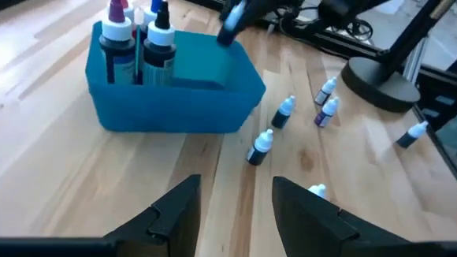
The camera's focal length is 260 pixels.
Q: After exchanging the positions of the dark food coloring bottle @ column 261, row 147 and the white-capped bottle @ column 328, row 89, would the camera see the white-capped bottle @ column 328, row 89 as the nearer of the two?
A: Yes.
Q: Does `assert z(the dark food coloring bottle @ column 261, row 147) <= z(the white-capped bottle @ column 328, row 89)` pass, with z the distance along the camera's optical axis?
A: Yes.
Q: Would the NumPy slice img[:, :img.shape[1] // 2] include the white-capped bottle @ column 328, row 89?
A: No.
